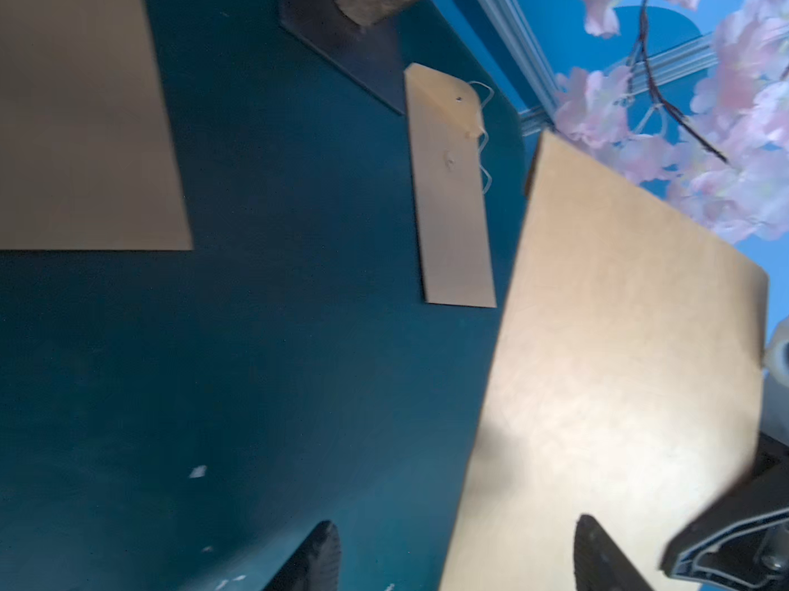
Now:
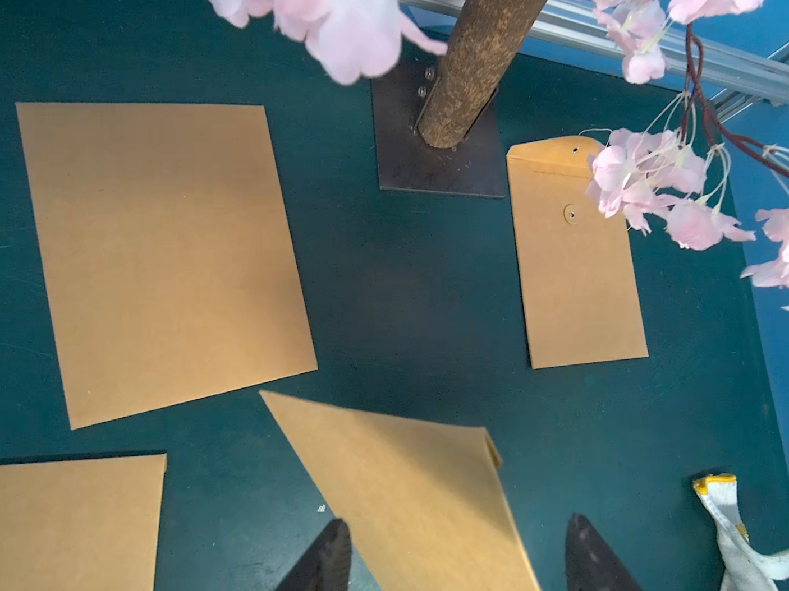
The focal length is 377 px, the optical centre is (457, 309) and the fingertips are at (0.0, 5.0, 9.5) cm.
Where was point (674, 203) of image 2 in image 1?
[629, 138]
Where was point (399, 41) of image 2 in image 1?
out of view
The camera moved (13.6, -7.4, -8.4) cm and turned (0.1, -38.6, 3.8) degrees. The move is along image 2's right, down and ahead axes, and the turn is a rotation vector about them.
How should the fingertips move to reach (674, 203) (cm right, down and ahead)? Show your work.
In image 1: (629, 138)
Lens distortion: small
With the camera's turn undone = (629, 138) rotated by (-0.1, 38.6, -3.8) degrees = (1164, -63)
Disparity in x = 1164 - 674 = 490 px
Pixels from centre = 1164 - 457 = 707 px
Depth = (focal length * move right - pixels from centre * move ahead) / disparity = (377 * 13.6 - 707 * (-8.4)) / 490 = (5127.2 - (-5938.8)) / 490 = 11066 / 490 = 22.6 cm
Right of the camera: about 13.0 cm
Down from the camera: about -6.0 cm
Offset = (right, down, depth) - fingertips = (13.0, -6.0, 22.6) - (0.0, 5.0, 9.5) = (13.0, -11.0, 13.1) cm
Between the fingers? no
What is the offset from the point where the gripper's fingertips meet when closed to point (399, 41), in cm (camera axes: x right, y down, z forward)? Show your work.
In image 1: out of view, so can't triangulate
Estimated depth: about 9.2 cm
Right of the camera: about -1.4 cm
Down from the camera: about -6.2 cm
Offset = (right, down, depth) - fingertips = (-1.4, -6.2, 9.2) - (0.0, 5.0, 9.5) = (-1.4, -11.2, -0.3) cm
Between the fingers? no
